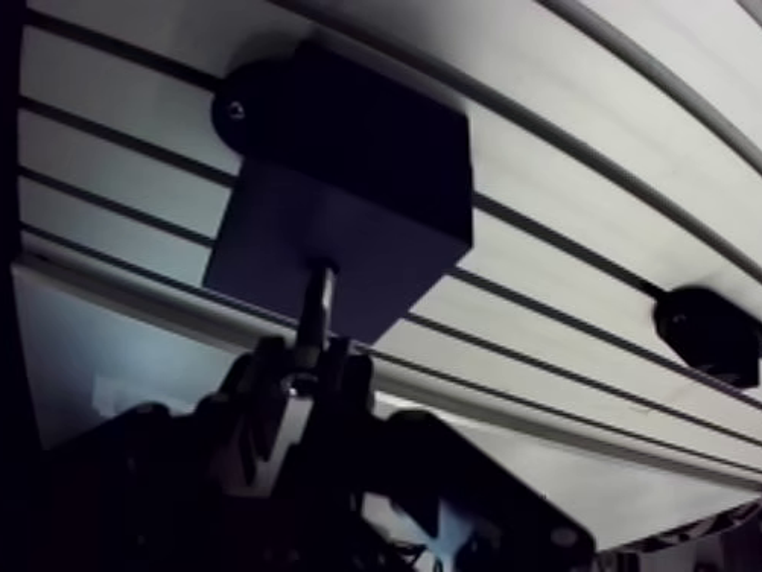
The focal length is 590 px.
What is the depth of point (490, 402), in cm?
43.6
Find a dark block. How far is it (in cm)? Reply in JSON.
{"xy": [355, 186], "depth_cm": 17.5}
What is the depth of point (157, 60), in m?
0.214
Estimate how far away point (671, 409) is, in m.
0.445
